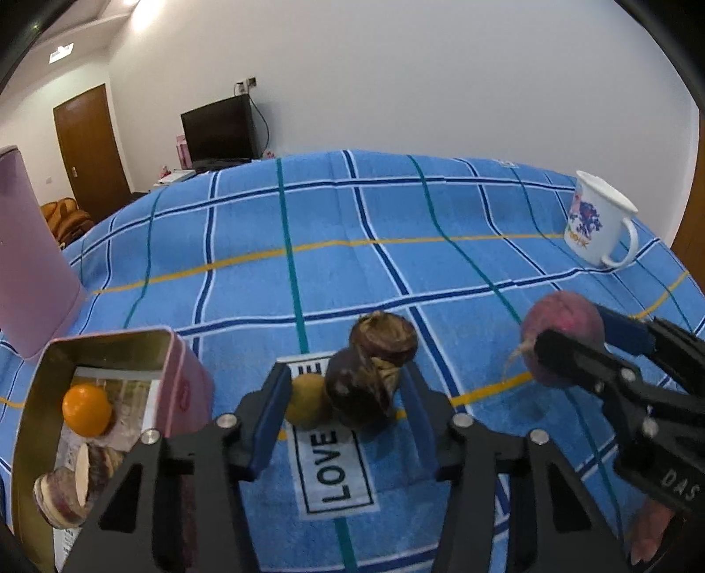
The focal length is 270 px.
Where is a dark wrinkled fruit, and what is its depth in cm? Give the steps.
Location: (387, 337)
Edges: (354, 325), (417, 348)
Size in pixels = sqrt((417 - 354)^2 + (348 - 325)^2) = 67 px
Real size ≈ 3.7 cm
Distance from the camera = focal length * real size / size in pixels = 270 * 3.7 / 67 = 14.9 cm
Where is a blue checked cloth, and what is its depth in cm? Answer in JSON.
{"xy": [211, 239], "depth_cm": 23.5}
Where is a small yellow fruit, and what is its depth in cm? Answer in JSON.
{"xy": [309, 407], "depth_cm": 11.9}
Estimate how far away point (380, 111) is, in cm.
104.7
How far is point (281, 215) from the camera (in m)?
0.254
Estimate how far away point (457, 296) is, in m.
0.192
